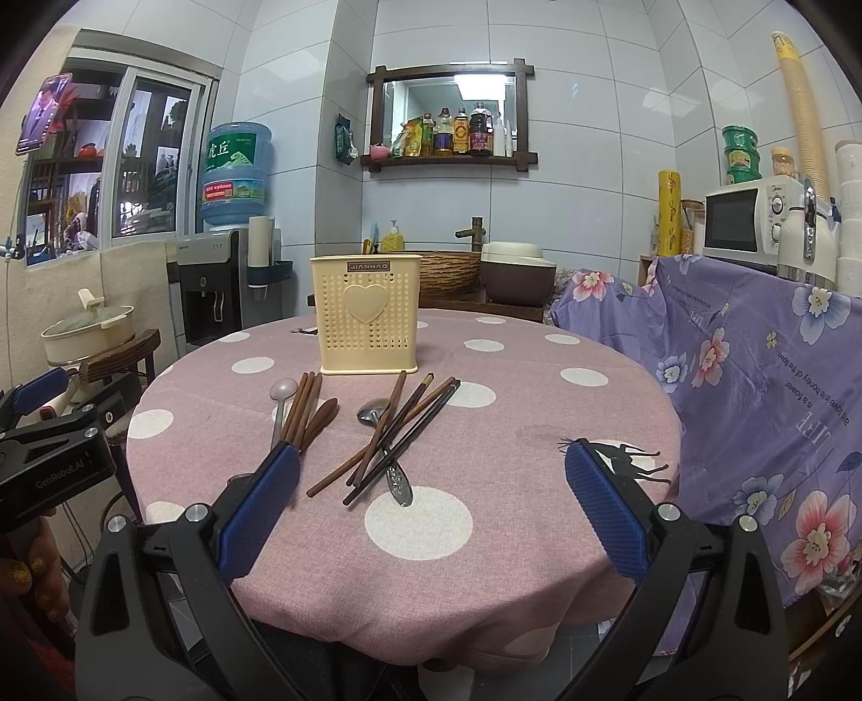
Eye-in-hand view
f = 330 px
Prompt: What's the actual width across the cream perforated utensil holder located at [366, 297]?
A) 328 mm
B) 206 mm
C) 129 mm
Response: C)

